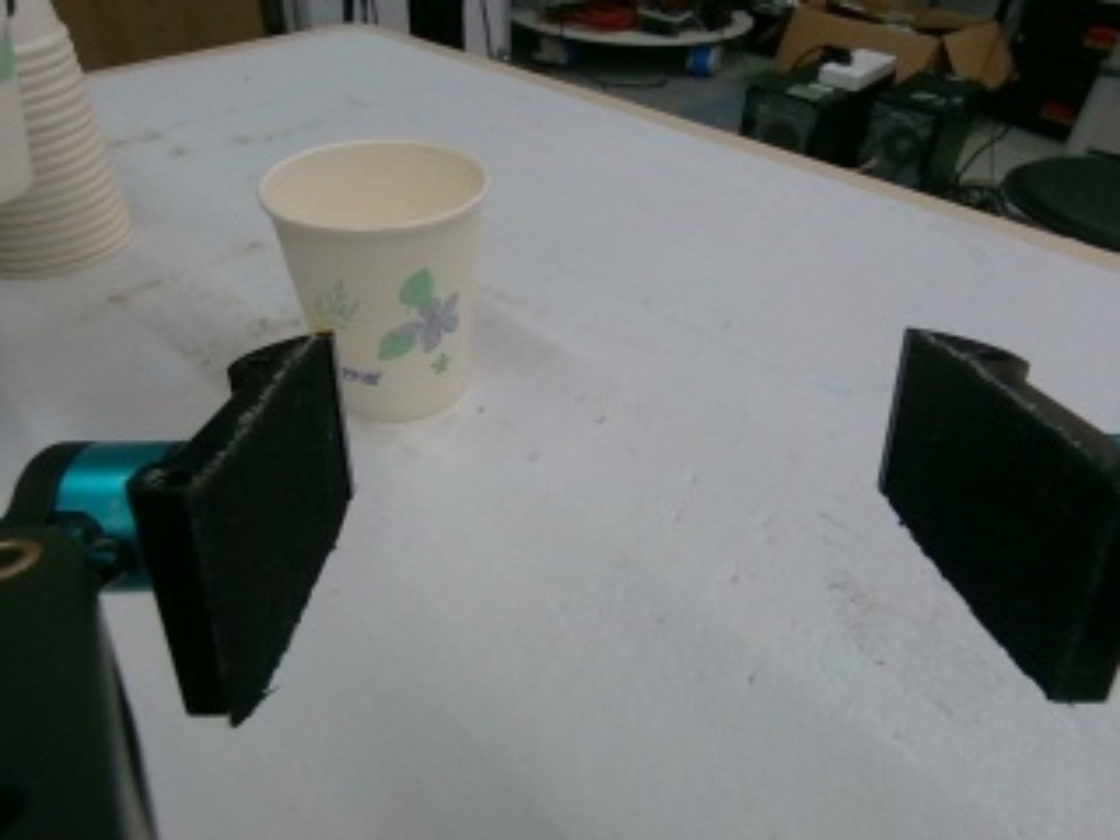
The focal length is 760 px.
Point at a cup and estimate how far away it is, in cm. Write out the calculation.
Location: (372, 201)
Edge pixels: (372, 141), (372, 418)
Apparent size = 418 − 141 = 277 px
Actual size ≈ 9.9 cm
Depth = focal length × actual size ÷ apparent size = 760 × 9.9 ÷ 277 = 27.2 cm
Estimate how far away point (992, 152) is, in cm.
214.7
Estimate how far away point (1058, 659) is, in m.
0.075
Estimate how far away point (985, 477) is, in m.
0.086
